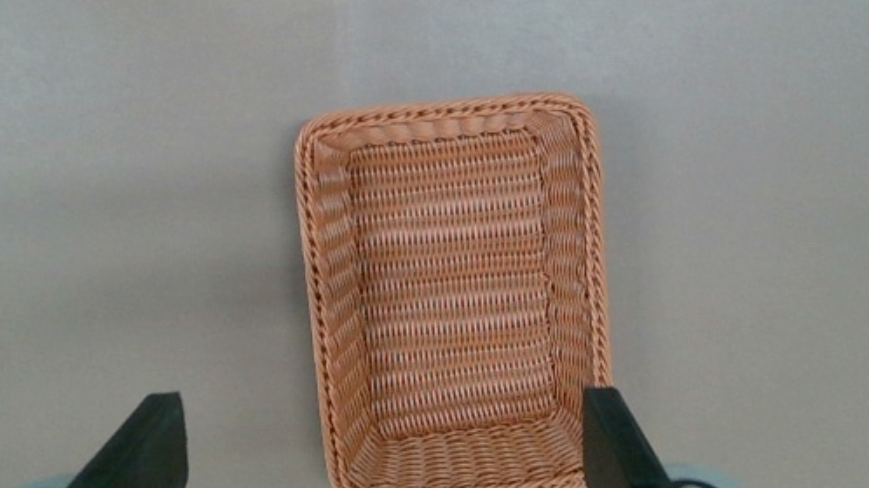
| the basket seen at <452, 295> forward offset from the jaw tips along the gripper's axis | 42.9 centimetres. |
| the basket seen at <452, 295> left-right relation to gripper | Right. |
